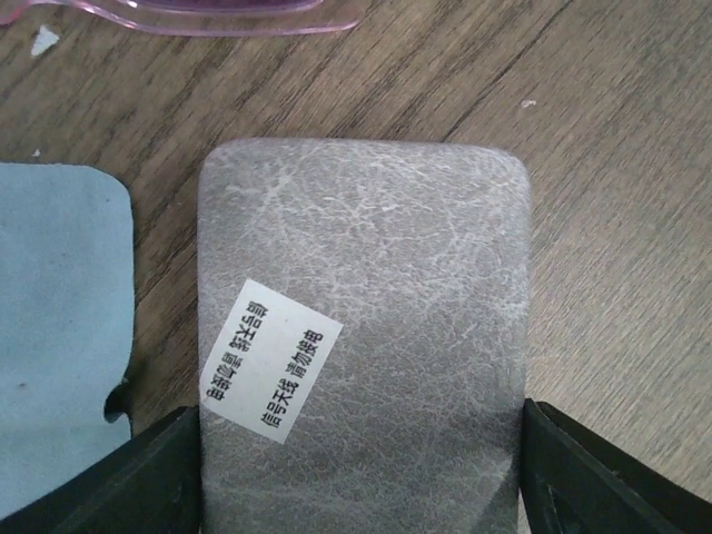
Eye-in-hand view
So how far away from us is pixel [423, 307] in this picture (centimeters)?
8.3 centimeters
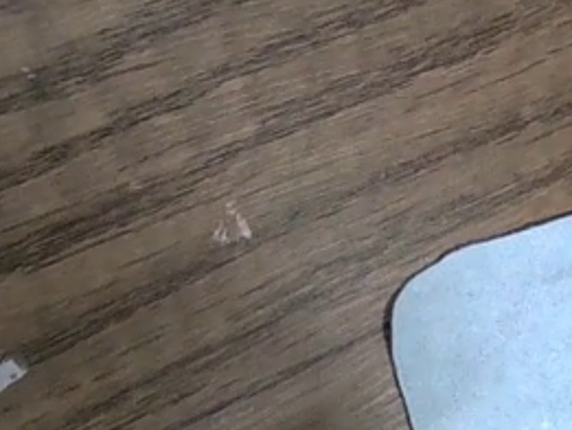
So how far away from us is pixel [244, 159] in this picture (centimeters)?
12.0 centimeters
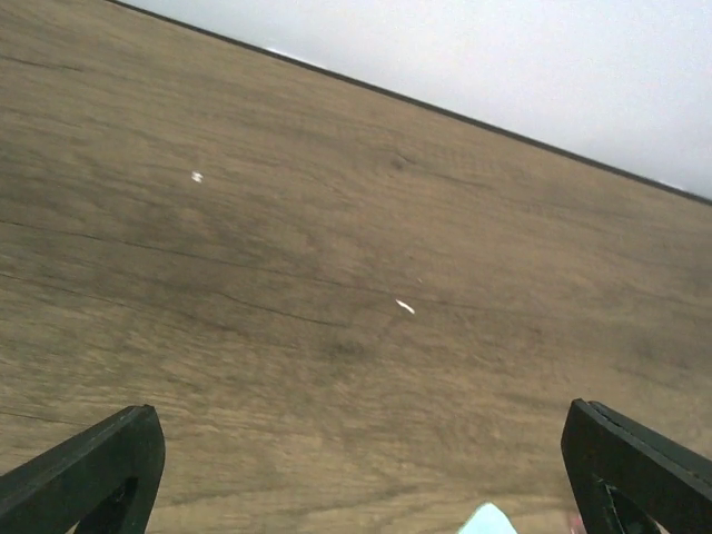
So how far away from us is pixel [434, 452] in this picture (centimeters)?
28.5 centimeters
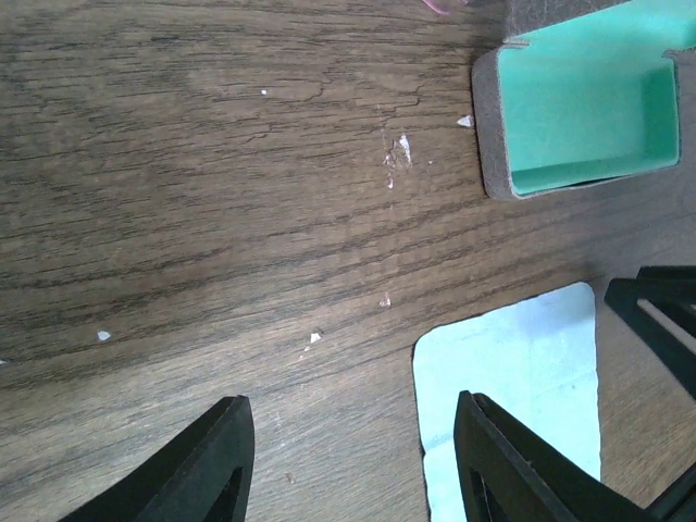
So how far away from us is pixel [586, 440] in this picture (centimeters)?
25.4 centimeters
